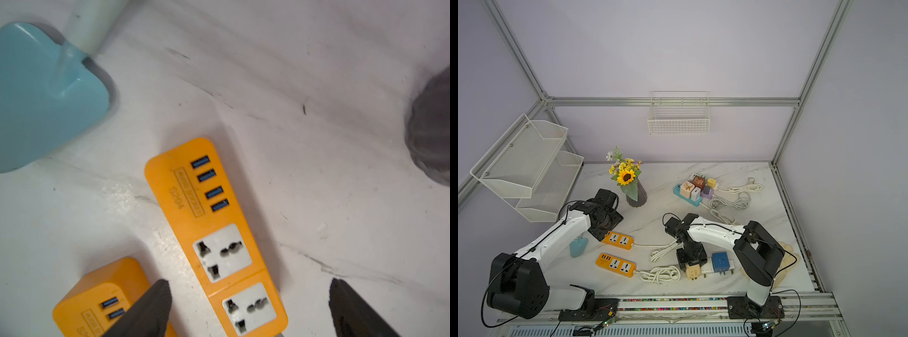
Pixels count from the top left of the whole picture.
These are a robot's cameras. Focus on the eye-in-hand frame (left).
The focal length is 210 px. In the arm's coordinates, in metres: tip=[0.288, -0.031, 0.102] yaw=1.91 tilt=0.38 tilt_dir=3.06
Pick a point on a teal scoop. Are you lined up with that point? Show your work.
Teal scoop: pixel (32, 96)
Spot straight below the gripper: (242, 236)
Gap right in the picture ≈ -0.138 m
Gap up in the picture ≈ 0.092 m
Picture right, in the arm's axes = (cos(yaw), sin(yaw)) = (cos(1.91), sin(1.91)) = (-0.333, 0.943)
Picture up, in the arm's axes = (-sin(yaw), cos(yaw)) = (-0.943, -0.333)
Move = gap right · picture right + gap up · picture up = -0.138 · (-0.333, 0.943) + 0.092 · (-0.943, -0.333) = (-0.041, -0.161) m
New position = tip + move = (0.288, -0.031) + (-0.041, -0.161) = (0.247, -0.192) m
Distance to move = √((-0.041)² + (-0.161)²) = 0.166 m
Lined up (within 0.02 m)? 0.166 ≥ 0.02, so no
